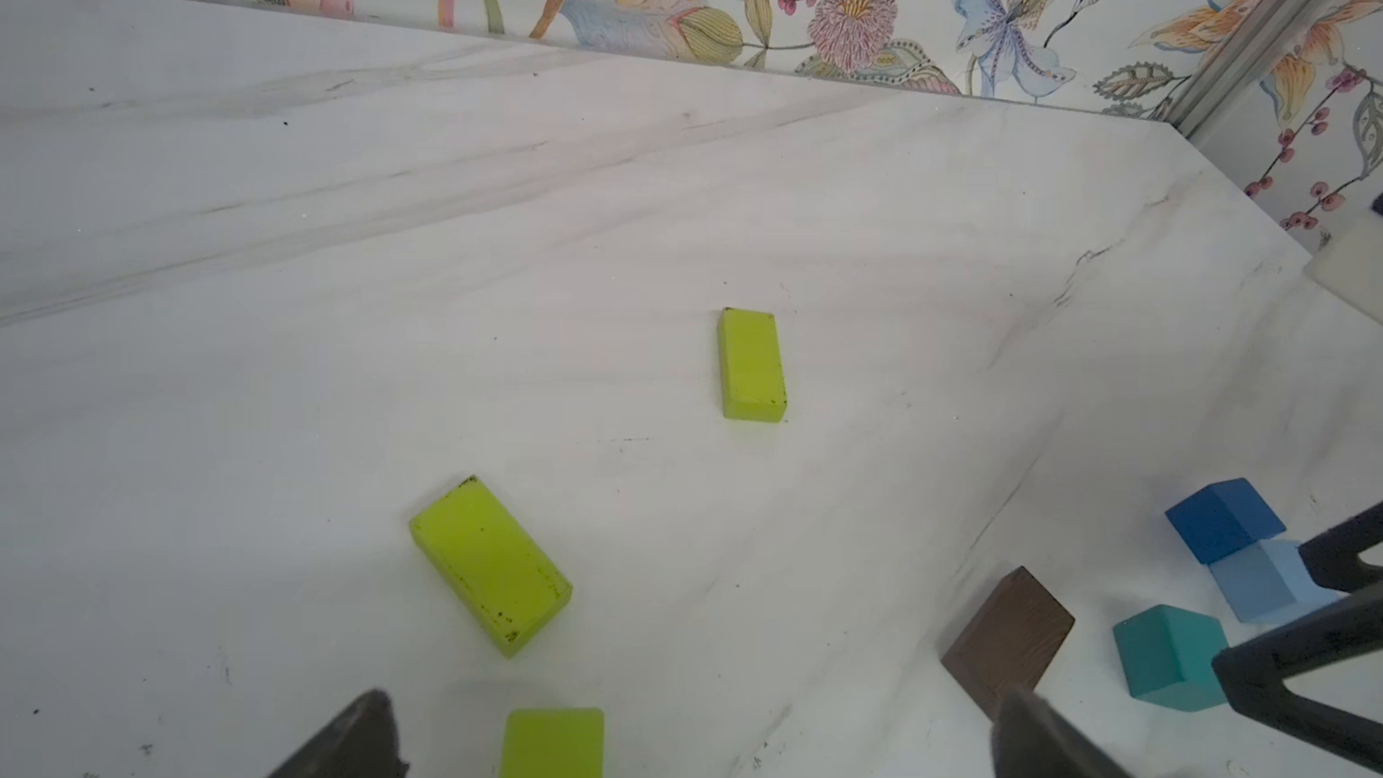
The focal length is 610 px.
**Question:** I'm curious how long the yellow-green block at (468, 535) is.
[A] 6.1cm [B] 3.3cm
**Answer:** A

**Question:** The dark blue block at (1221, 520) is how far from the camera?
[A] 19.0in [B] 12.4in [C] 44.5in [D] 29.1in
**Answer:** B

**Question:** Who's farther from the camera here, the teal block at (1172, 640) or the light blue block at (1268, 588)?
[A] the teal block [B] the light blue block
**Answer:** B

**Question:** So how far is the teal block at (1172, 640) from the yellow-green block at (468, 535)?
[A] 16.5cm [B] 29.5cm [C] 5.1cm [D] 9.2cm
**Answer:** B

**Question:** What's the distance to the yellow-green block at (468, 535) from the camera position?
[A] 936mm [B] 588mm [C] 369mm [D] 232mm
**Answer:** D

